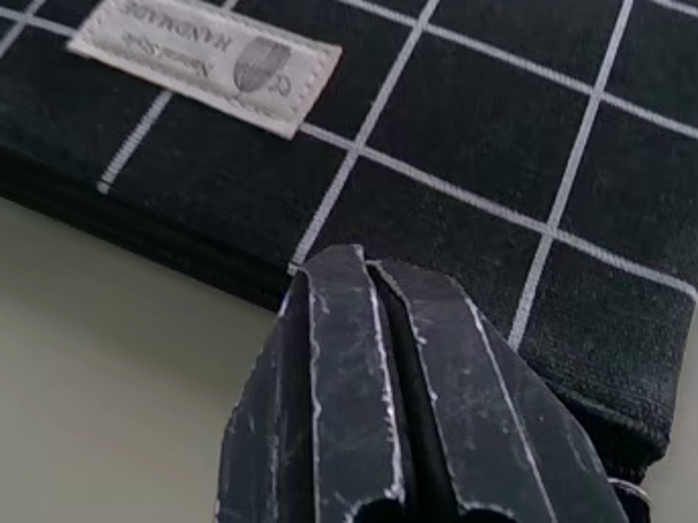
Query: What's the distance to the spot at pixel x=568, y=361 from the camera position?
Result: 14.0 cm
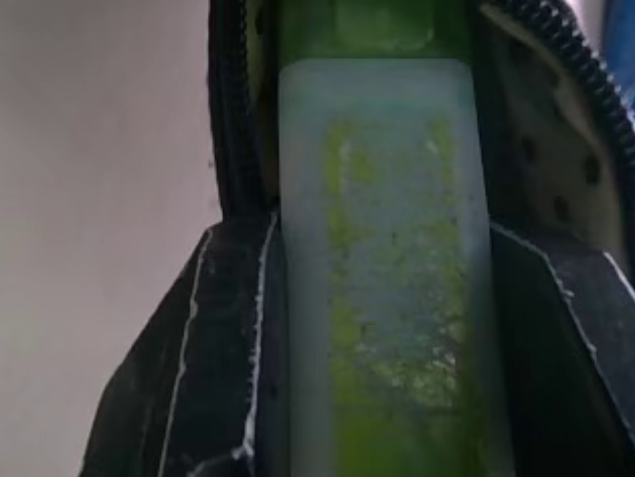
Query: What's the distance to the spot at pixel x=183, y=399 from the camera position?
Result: 6.3 cm
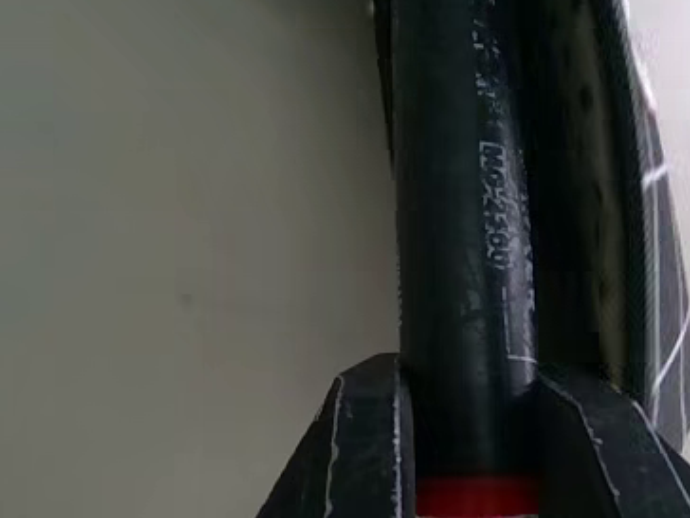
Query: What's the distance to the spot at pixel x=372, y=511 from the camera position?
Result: 6.3 cm
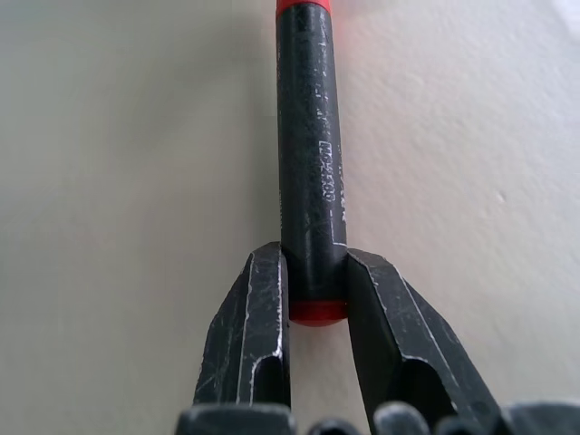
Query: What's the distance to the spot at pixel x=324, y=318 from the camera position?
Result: 8.6 cm
